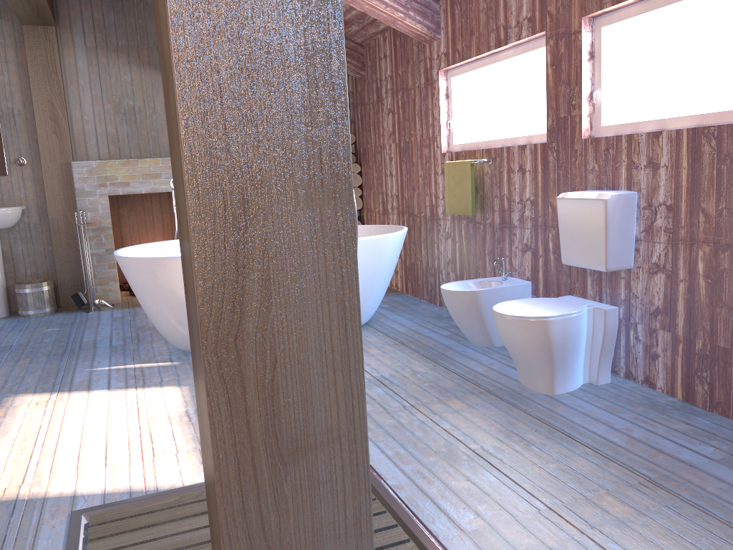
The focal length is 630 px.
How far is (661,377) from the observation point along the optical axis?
9.43 ft

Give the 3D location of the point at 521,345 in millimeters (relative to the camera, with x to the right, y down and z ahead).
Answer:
(703, 320, 2880)

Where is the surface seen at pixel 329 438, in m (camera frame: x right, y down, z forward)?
(-0.06, 0.27, 1.04)

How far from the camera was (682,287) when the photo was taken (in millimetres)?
2706

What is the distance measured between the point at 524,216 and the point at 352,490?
292 centimetres

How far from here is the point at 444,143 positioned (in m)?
4.63

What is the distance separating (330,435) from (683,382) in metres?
2.24

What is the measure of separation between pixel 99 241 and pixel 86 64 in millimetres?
1595

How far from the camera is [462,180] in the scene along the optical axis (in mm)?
4200

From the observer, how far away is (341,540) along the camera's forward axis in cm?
108

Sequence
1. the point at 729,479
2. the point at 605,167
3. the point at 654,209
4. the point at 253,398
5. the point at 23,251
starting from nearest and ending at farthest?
1. the point at 253,398
2. the point at 729,479
3. the point at 654,209
4. the point at 605,167
5. the point at 23,251

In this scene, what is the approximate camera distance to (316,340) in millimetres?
1013

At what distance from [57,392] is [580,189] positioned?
2.95 m

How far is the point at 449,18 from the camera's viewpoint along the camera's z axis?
4312 millimetres

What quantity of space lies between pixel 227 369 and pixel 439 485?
4.58 feet

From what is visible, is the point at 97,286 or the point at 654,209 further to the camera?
the point at 97,286

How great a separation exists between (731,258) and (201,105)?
228 cm

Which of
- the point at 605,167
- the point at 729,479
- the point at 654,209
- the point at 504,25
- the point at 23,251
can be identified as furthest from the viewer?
the point at 23,251

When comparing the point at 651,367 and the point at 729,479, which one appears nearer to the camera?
the point at 729,479

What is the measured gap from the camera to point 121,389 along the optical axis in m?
3.38

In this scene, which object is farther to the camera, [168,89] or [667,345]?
[667,345]

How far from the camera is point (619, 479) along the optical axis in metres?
2.13

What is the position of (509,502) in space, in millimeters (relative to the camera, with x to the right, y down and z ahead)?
(456, 725, 2025)
